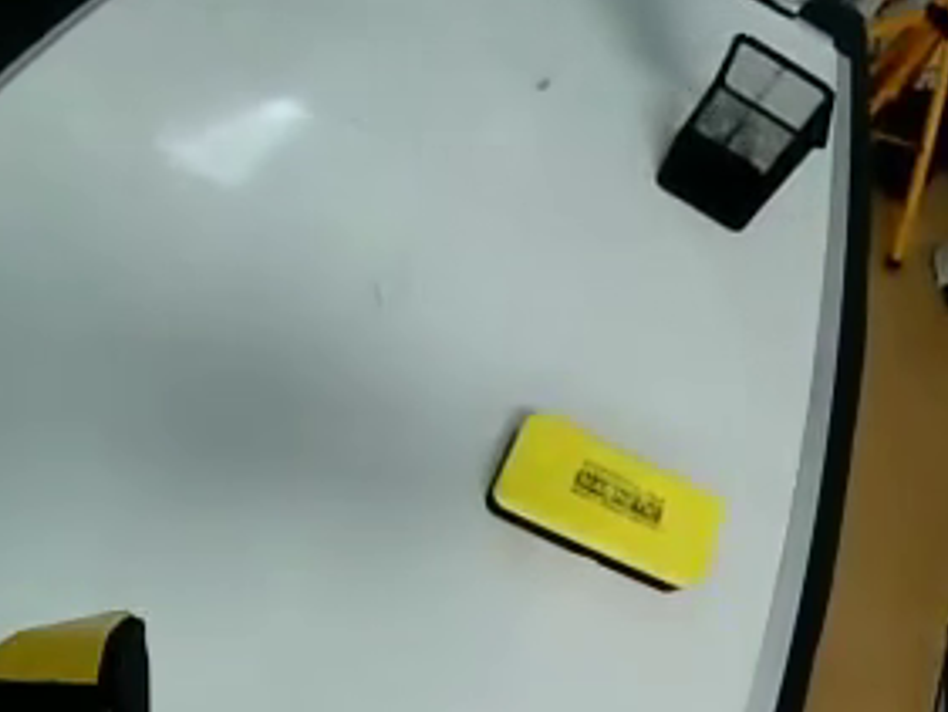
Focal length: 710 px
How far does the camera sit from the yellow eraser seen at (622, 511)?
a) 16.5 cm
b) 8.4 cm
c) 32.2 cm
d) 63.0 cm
c) 32.2 cm
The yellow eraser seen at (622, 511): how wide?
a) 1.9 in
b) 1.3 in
a) 1.9 in
